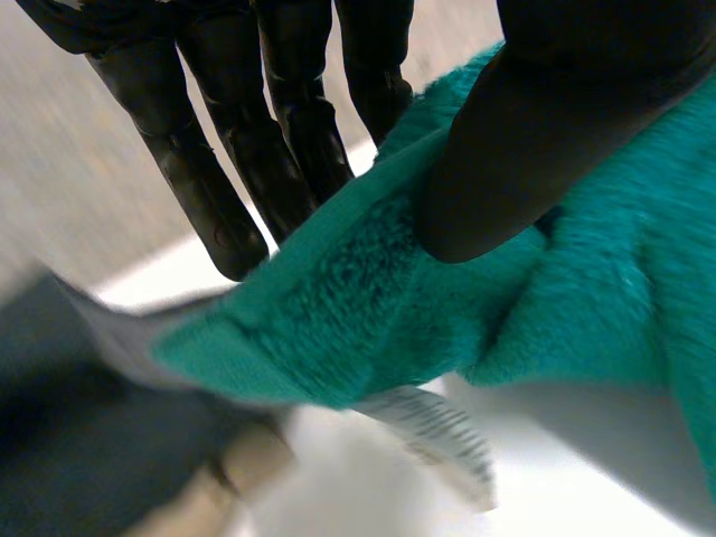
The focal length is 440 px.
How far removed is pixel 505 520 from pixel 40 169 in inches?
25.34

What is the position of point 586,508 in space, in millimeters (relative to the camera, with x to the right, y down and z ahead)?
(96, 100, 183)

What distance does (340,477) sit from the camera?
0.229 m

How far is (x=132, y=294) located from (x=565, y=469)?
1.745ft

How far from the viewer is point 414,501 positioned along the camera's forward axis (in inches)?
8.13

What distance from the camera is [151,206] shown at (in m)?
0.629

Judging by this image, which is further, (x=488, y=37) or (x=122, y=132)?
(x=488, y=37)

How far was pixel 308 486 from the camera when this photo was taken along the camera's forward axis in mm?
230

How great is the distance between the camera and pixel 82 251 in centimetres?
60.9

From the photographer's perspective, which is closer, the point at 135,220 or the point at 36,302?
the point at 36,302

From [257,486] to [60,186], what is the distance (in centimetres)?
52.9

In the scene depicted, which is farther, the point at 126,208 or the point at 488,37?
the point at 488,37

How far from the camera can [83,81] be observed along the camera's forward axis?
54.6 centimetres

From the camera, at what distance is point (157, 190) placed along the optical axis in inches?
24.65

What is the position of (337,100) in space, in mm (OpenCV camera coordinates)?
(-35, -275, 699)

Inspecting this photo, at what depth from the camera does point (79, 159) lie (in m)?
0.572

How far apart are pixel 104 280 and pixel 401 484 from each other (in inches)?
22.80
